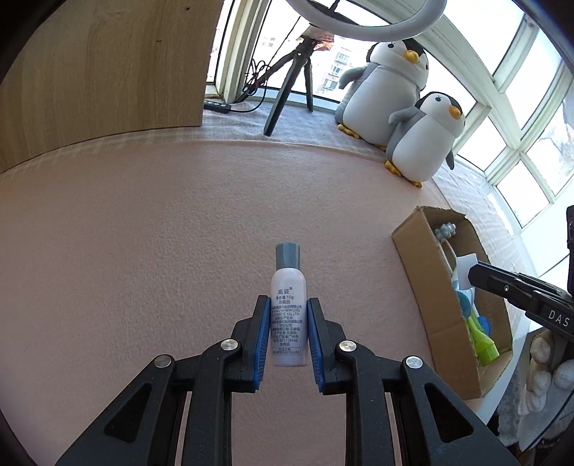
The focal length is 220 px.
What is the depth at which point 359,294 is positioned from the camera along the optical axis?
0.226 m

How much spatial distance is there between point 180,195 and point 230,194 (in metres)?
0.060

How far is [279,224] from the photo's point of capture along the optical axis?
0.798 feet

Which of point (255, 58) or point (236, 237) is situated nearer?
point (236, 237)

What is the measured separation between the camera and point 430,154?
0.338 m

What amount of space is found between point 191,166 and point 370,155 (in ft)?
1.144

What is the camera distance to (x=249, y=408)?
0.139m

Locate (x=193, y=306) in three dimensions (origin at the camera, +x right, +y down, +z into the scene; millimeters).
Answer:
(-81, 53, 171)

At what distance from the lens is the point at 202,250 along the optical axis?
7.90 inches

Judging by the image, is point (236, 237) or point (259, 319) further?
point (236, 237)

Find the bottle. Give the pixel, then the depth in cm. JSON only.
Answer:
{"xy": [289, 315], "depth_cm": 11.0}

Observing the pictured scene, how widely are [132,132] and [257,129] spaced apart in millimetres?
219

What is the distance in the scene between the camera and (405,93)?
0.335 metres

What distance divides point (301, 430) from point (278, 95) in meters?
0.443

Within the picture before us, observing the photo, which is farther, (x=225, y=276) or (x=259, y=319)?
(x=225, y=276)

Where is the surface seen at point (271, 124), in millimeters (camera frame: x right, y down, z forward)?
(-28, -200, 330)

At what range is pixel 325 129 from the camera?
419 millimetres

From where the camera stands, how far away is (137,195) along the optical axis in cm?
20.8
